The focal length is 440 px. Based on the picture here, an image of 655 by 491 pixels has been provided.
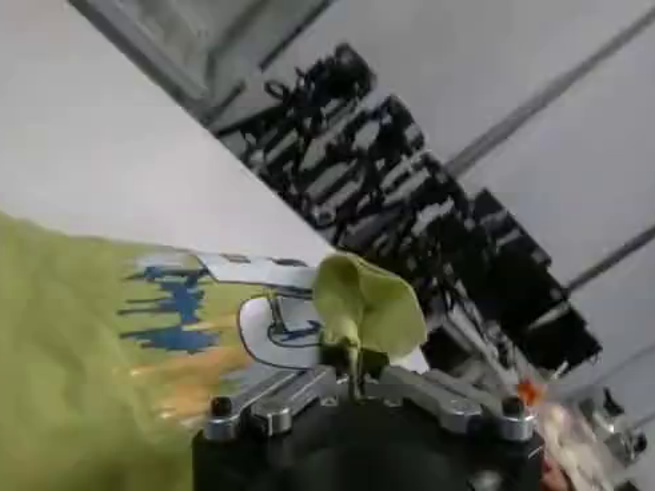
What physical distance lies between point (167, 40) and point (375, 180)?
759mm

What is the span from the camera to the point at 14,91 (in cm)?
31.6

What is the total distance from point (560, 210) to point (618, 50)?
0.788m

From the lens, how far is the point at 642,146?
2.186 meters

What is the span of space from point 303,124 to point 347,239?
57.1cm

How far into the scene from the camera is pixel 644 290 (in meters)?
2.712

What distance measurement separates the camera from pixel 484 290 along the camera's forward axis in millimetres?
1831

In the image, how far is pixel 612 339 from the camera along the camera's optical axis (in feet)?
9.650

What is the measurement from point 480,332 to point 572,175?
0.948m

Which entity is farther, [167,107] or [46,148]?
[167,107]

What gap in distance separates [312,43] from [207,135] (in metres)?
1.107

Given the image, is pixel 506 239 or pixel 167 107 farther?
pixel 506 239

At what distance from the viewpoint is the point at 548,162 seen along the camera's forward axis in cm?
212.0

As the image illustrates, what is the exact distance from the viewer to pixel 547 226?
7.754 ft

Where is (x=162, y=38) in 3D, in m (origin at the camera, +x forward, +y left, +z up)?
(0.981, 0.369, 0.462)

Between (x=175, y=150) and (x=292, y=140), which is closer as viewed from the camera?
(x=175, y=150)

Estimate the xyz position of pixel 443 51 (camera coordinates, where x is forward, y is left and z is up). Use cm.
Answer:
(170.2, -44.7, 74.8)

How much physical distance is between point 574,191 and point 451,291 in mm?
1151

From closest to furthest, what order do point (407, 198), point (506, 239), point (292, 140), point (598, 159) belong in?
point (292, 140)
point (407, 198)
point (506, 239)
point (598, 159)

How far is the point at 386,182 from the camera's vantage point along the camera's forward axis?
168.4cm

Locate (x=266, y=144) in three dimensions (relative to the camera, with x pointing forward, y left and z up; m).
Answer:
(1.221, 0.170, 0.278)

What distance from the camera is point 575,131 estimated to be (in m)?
2.053

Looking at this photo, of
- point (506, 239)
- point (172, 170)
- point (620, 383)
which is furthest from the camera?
point (620, 383)
